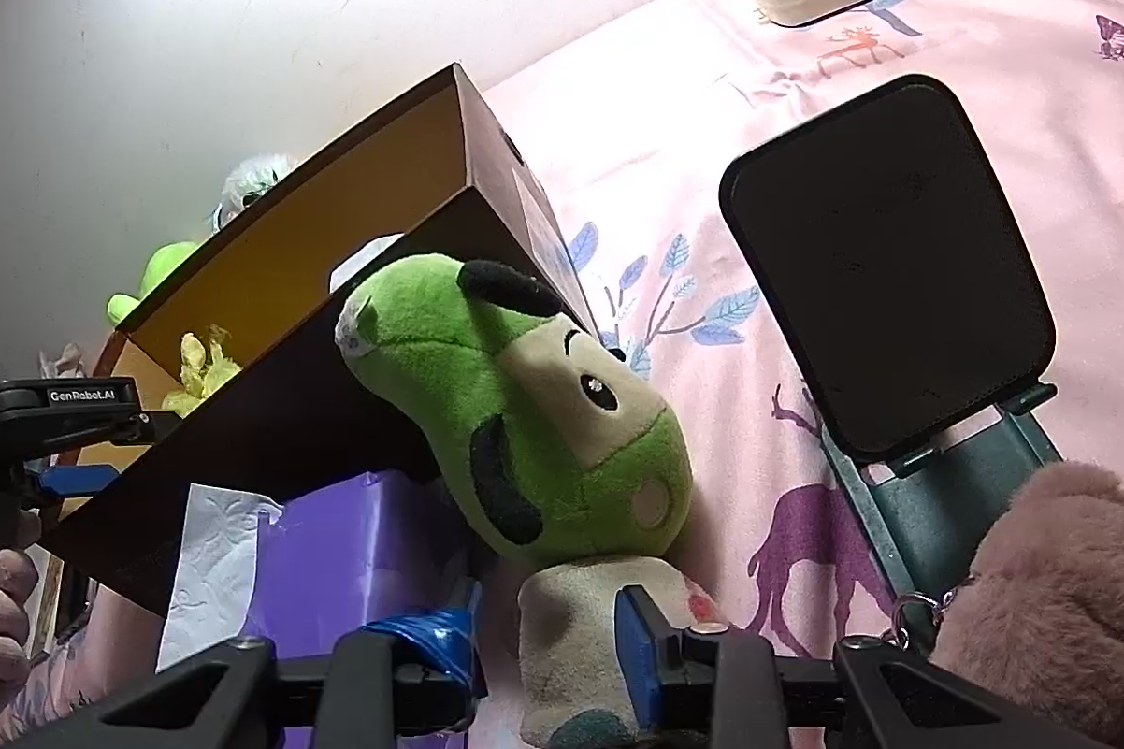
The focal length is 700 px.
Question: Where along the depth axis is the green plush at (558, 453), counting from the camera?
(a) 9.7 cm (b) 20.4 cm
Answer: b

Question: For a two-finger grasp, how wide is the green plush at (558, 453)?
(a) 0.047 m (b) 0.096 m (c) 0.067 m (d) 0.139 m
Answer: c

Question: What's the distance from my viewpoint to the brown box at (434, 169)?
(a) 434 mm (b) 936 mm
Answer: a

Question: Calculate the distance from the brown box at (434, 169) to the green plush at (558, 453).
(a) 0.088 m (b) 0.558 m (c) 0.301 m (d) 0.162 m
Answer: c

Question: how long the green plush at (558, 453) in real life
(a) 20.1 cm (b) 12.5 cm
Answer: b

